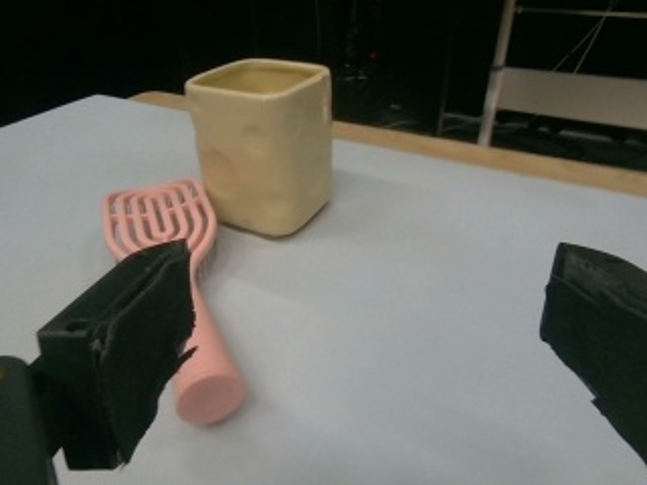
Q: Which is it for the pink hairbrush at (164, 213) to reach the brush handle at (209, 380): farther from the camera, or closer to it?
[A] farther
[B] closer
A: B
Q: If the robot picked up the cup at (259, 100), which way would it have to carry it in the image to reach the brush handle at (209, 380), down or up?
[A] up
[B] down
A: B
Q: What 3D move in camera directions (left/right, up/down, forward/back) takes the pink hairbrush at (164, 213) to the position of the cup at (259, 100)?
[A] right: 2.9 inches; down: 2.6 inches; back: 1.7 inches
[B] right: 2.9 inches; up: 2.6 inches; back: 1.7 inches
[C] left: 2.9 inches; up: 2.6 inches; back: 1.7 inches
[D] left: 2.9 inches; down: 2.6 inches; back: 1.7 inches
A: B
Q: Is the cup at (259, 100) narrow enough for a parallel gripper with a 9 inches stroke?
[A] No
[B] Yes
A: B
